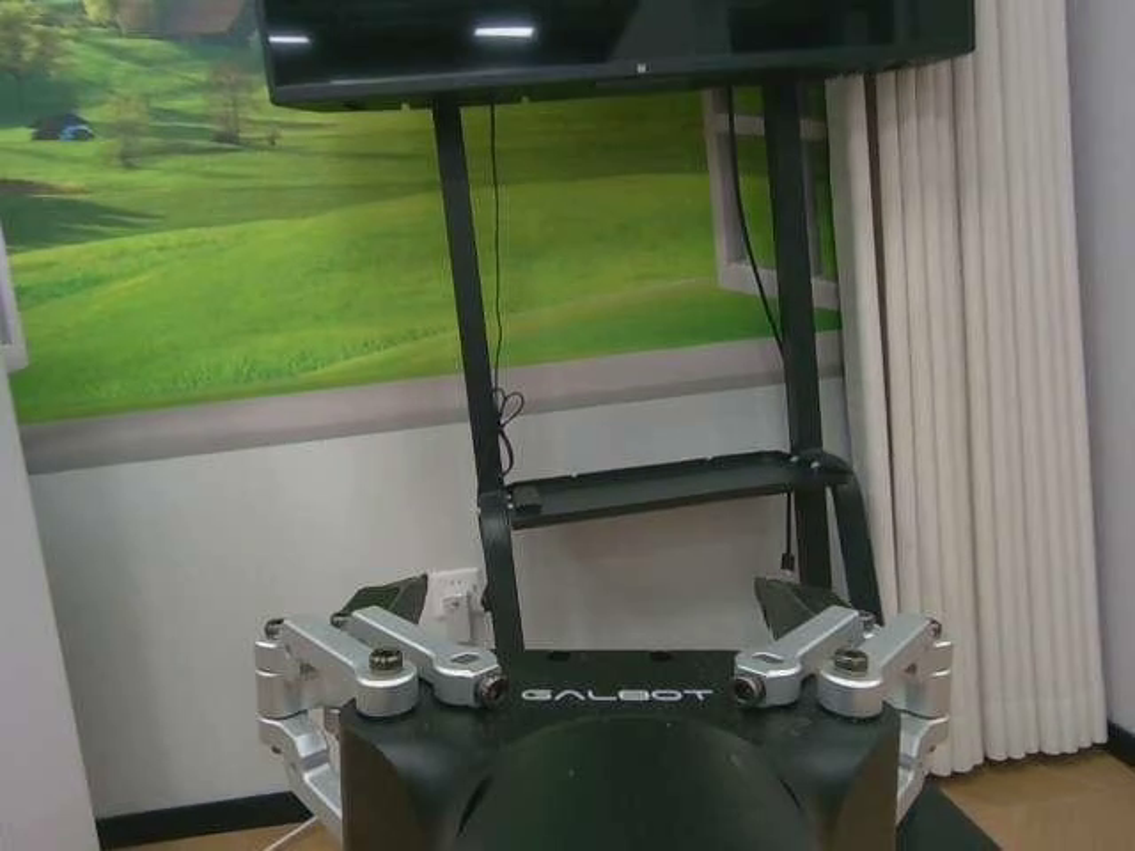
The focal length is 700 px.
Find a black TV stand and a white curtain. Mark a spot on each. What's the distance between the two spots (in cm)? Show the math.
Black TV stand: at (639, 481), depth ~ 106.5 cm
White curtain: at (976, 355), depth ~ 109.4 cm
Gap in the image plane ~ 57.4 cm
Depth gap = 109.4 - 106.5 = 2.9 cm
Straight-line distance = sqrt(gap in the image plane**2 + depth gap**2) = sqrt(57.4**2 + 2.9**2) = 57.5 cm
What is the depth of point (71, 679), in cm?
119.6
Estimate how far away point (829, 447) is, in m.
1.227
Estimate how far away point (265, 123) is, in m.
1.116
